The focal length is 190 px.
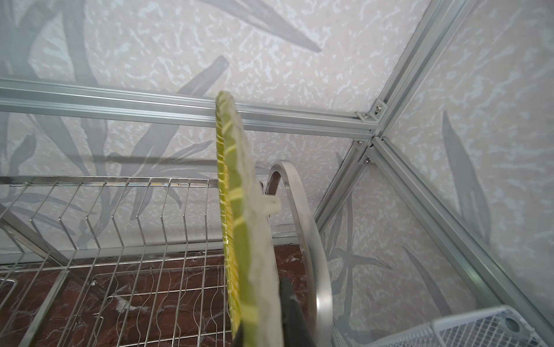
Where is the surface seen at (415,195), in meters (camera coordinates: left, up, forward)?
(-0.208, -0.028, 0.278)

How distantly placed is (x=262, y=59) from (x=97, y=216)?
474mm

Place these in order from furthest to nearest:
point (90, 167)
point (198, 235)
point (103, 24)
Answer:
point (198, 235)
point (90, 167)
point (103, 24)

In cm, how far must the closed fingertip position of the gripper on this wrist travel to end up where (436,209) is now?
26.1

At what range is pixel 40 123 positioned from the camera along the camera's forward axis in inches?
11.27

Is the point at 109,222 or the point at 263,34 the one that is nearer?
the point at 263,34

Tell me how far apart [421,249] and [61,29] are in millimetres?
539

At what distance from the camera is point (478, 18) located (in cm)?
22.9

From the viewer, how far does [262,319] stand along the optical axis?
2.51 inches

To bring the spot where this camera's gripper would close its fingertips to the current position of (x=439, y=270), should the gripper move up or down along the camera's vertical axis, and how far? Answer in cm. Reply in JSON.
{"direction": "down", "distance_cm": 7.3}

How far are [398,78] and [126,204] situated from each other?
0.563 meters

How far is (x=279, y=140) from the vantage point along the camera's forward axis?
1.222 ft

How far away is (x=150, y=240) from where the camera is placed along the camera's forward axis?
515mm

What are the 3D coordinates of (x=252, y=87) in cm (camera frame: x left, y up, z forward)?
(2.7, 12.5, 29.9)

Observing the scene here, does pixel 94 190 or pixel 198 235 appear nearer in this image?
pixel 94 190

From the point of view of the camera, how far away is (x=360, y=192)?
0.421m

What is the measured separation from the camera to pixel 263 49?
0.267 metres

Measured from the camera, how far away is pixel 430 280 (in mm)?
282

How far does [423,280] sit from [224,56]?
41.7cm

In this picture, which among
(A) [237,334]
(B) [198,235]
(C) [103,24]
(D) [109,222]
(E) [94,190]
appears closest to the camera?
(A) [237,334]

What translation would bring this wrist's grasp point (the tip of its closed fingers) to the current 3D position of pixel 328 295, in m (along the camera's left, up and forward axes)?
(-0.035, -0.019, 0.026)

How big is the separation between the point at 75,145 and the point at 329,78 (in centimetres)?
42.4

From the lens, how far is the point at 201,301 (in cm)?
44.3

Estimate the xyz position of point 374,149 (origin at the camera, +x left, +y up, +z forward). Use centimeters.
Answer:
(-18.9, 4.3, 35.2)

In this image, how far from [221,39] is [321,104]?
179mm

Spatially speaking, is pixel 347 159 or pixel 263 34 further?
pixel 347 159

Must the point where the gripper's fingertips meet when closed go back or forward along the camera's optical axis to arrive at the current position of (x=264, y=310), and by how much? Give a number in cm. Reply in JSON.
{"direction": "back", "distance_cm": 3.0}
